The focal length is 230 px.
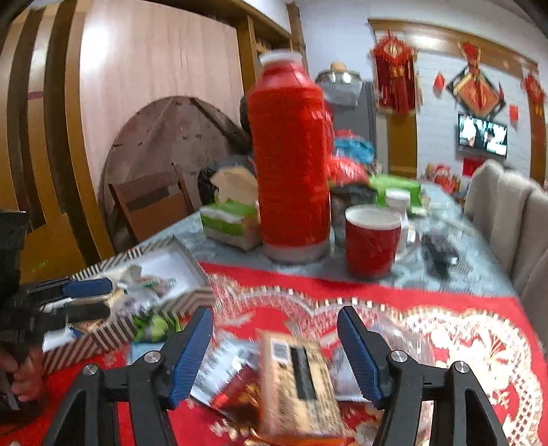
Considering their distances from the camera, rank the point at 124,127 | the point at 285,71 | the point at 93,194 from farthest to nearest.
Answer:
the point at 124,127 → the point at 93,194 → the point at 285,71

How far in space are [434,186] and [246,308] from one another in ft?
3.250

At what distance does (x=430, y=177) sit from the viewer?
7.437ft

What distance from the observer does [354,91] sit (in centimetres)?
169.3

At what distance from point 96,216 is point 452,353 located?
3.602ft

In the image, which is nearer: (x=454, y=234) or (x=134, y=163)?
(x=454, y=234)

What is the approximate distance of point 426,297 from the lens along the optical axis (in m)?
0.255

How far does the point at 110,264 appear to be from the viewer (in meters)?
0.376

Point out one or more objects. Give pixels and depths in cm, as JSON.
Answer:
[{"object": "tan packet", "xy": [299, 390], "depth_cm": 12.8}, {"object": "red-and-silver packet", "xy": [229, 379], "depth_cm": 16.6}, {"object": "striped box", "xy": [93, 341], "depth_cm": 19.0}]

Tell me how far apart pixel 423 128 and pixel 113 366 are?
3.081 metres

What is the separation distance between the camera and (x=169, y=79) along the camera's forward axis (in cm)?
110.4

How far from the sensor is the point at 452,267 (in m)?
0.311

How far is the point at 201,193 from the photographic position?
106.6cm

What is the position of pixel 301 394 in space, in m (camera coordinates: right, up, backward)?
(0.019, -0.115, -0.124)

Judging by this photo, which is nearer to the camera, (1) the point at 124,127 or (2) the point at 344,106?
(1) the point at 124,127

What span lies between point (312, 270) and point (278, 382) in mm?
234

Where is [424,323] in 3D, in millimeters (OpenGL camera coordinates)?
(182, -114, -214)

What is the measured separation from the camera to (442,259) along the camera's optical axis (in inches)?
11.75
